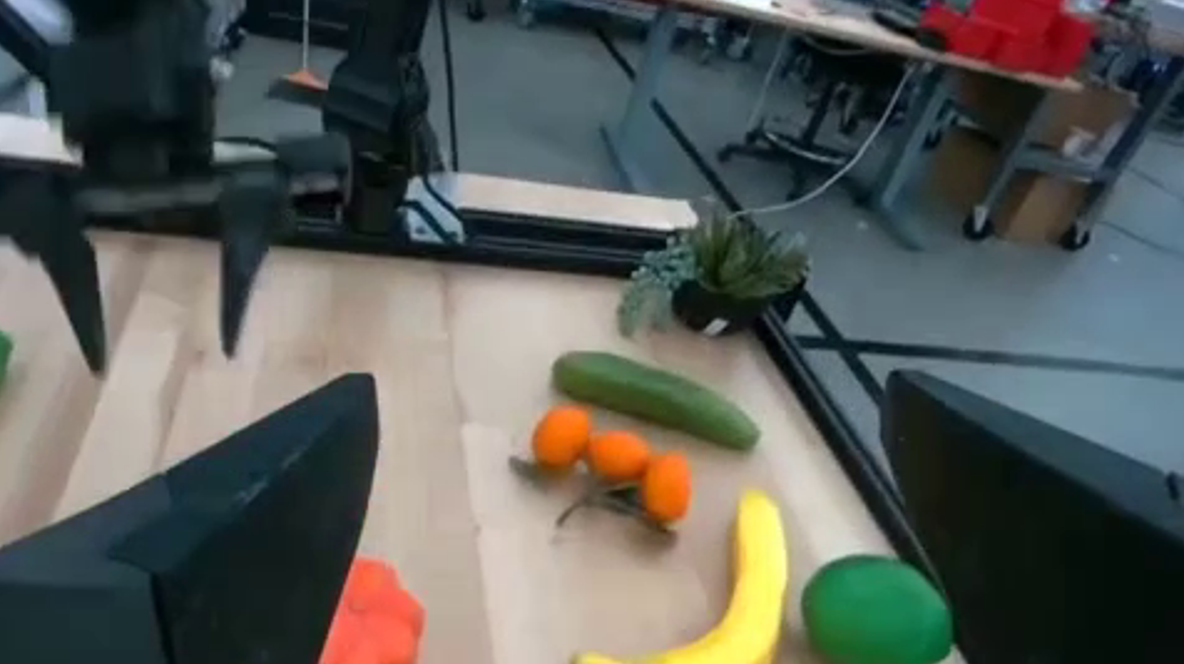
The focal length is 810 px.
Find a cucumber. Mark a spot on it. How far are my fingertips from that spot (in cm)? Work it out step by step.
Where the fingertips would meet: pixel (629, 401), depth ≈ 10.9 cm
Cucumber: pixel (600, 376), depth ≈ 60.7 cm
Forward = object depth − fingertip depth = 60.7 − 10.9 = 49.8 cm
Right of the fingertips ≈ 2.7 cm
Down from the fingertips ≈ 6.6 cm
Total distance = √(forward² + right² + down²) = √(49.8² + 2.7² + 6.6²) = 50.3 cm
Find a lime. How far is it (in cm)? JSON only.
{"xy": [876, 613], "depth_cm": 44.4}
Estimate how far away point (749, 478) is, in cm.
59.4
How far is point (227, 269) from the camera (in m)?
0.364
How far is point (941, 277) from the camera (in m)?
2.989
